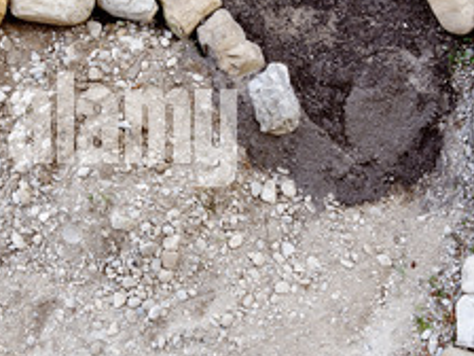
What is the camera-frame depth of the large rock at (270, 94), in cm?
416.8
